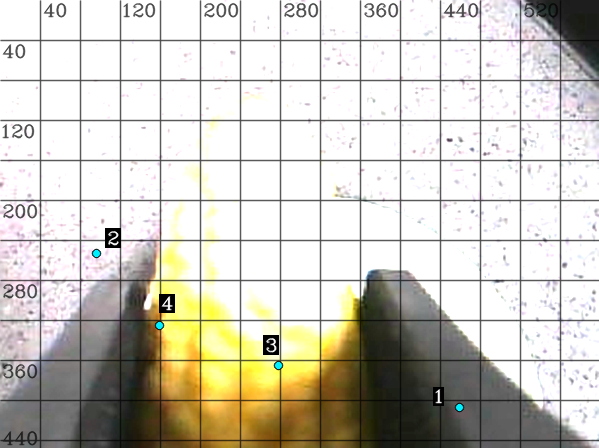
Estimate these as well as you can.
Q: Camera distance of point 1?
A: 0.088 m.
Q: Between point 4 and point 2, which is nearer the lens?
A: Point 4.
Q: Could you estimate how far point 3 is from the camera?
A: 0.107 m.
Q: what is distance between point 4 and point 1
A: 0.039 m.
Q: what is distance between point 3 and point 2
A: 0.401 m.
